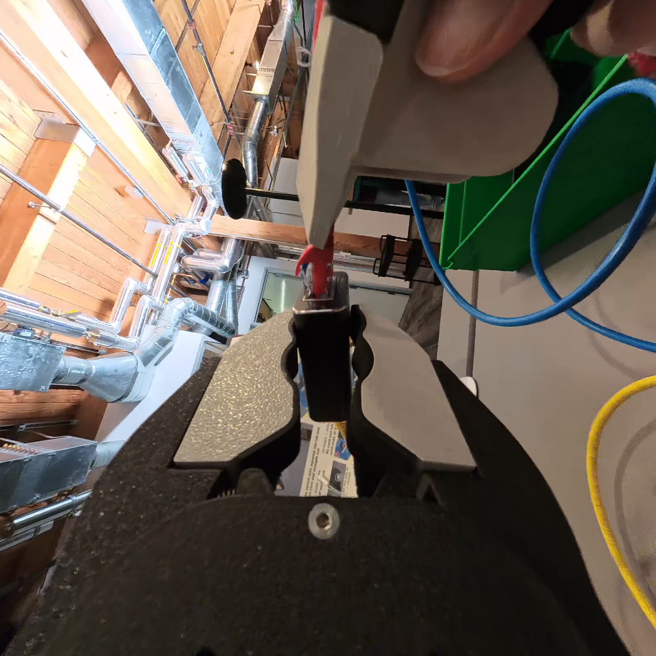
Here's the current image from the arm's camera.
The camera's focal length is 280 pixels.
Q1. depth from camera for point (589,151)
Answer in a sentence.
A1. The depth is 19.7 centimeters.

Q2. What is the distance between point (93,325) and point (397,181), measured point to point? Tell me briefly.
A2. Straight line: 288.5 centimeters.

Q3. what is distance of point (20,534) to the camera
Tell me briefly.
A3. Maybe 187.9 centimeters.

